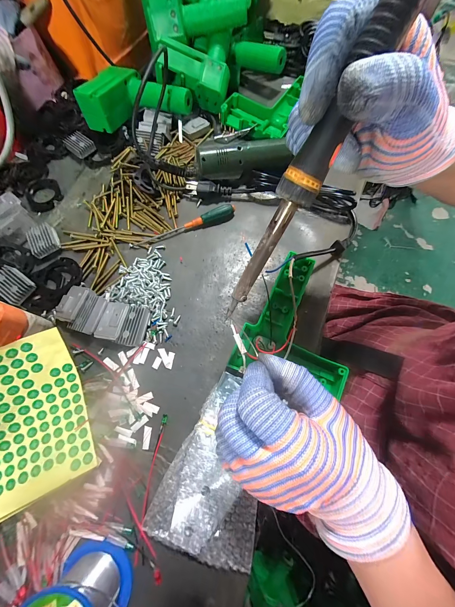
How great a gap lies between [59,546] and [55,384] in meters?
0.145

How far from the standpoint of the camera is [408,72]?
4.06 inches

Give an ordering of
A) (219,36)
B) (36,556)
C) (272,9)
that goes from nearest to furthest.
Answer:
1. (36,556)
2. (219,36)
3. (272,9)

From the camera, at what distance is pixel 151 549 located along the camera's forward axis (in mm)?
216

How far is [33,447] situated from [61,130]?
0.497 metres

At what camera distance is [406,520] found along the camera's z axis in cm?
14.5

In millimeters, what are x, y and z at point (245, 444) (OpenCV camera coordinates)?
(10, 82, 138)

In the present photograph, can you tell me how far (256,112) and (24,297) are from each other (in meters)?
0.455

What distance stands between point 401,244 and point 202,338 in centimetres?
136.8

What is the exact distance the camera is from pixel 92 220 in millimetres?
346

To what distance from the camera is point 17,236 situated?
330mm

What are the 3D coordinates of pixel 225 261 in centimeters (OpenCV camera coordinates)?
(-0.3, -5.7, 32.3)

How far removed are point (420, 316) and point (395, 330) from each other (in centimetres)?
6.5

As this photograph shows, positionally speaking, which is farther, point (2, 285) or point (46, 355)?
point (2, 285)

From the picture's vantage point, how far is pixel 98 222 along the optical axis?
13.33 inches

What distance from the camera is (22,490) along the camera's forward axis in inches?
8.74

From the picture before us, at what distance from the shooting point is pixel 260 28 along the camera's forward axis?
46.1 centimetres

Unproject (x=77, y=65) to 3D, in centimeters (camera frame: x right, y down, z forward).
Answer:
(-28.4, -44.9, 44.7)

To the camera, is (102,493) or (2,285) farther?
(2,285)

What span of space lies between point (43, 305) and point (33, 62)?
0.437 meters

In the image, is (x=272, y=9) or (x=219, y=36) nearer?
(x=219, y=36)

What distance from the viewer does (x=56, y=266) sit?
317mm

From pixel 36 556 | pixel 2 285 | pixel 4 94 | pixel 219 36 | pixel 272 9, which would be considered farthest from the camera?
pixel 272 9
